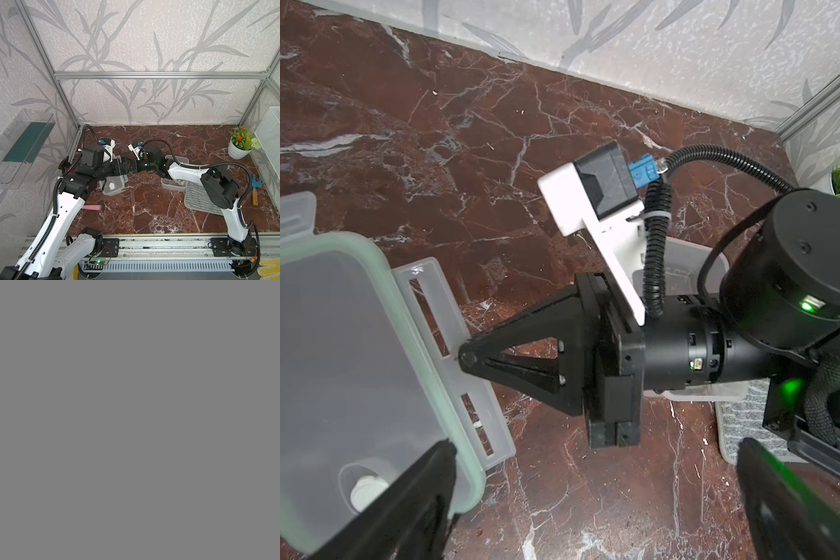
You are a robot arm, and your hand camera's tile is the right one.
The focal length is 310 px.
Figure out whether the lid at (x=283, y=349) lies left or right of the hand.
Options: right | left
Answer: left
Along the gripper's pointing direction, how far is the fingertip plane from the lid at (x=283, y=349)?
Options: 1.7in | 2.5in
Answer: 2.5in
